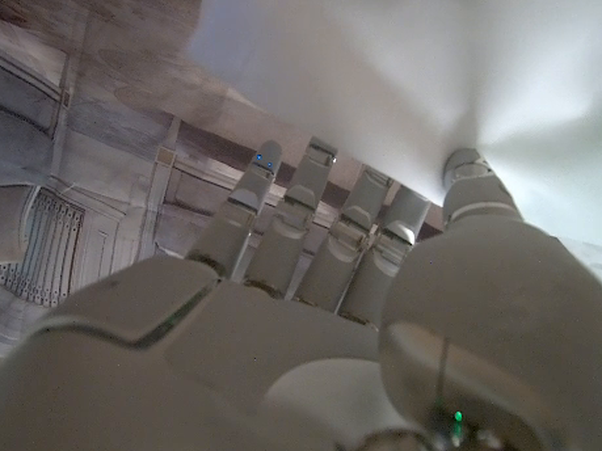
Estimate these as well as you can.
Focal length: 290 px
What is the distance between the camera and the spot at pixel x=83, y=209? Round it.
I'd estimate 51 centimetres.
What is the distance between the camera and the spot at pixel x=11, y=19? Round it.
I'd estimate 46 centimetres.
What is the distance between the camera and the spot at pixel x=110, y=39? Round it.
I'd estimate 47 centimetres.
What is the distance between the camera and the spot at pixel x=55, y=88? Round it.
I'd estimate 50 centimetres.
